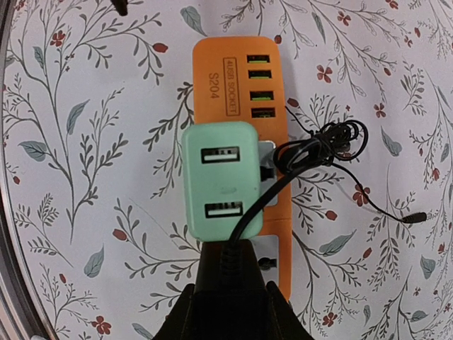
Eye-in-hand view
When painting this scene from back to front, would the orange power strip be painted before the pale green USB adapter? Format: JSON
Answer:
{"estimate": "yes"}
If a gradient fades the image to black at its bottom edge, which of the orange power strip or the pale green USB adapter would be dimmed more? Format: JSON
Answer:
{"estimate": "the pale green USB adapter"}
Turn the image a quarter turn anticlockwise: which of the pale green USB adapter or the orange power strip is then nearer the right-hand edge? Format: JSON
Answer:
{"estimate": "the pale green USB adapter"}
